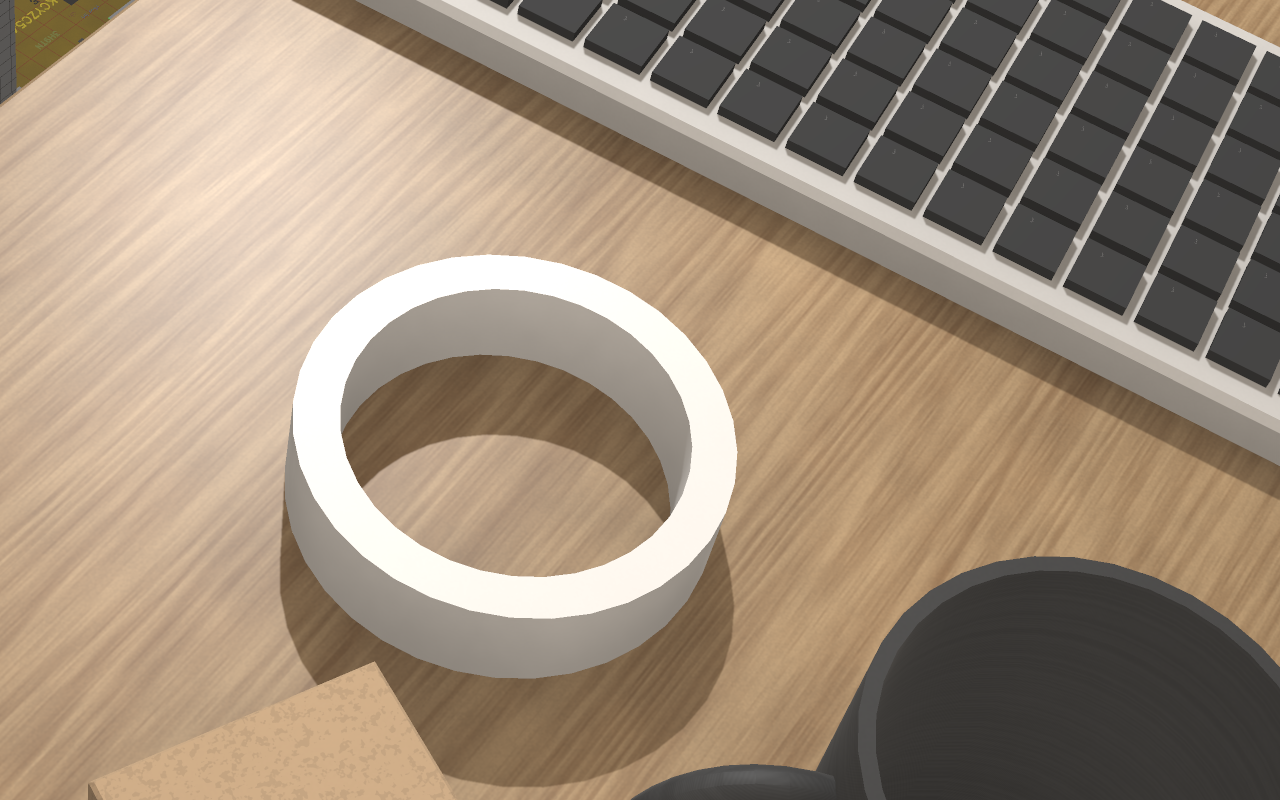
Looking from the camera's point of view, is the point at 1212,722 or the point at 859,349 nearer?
the point at 1212,722

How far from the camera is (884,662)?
398mm

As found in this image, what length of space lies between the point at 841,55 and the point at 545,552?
169mm

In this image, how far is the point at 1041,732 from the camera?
1.506 ft

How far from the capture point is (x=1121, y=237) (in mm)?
588

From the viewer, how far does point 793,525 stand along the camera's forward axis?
53.8 centimetres

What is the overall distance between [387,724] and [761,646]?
3.78 inches

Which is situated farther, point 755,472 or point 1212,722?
point 755,472

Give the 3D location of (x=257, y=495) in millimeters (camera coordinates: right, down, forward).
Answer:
(-83, 21, 516)

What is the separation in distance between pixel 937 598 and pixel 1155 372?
0.600 feet

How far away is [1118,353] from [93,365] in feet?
0.787

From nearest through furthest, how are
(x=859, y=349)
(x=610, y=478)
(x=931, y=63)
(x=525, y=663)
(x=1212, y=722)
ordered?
(x=1212, y=722)
(x=525, y=663)
(x=610, y=478)
(x=859, y=349)
(x=931, y=63)

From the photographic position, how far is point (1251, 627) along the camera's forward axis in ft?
1.788

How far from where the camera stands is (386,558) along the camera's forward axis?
0.484 meters

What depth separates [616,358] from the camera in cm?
54.0

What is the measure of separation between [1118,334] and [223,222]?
215 mm

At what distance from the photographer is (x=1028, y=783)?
0.473m

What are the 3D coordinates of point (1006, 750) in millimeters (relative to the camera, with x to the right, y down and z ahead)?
(72, 69, 467)

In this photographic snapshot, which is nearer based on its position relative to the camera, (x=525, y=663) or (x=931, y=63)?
(x=525, y=663)

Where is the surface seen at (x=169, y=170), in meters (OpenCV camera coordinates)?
(-0.112, -0.054, 0.566)

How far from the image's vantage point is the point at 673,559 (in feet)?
1.630

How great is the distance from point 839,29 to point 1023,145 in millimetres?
56

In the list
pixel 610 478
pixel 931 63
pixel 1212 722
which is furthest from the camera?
pixel 931 63
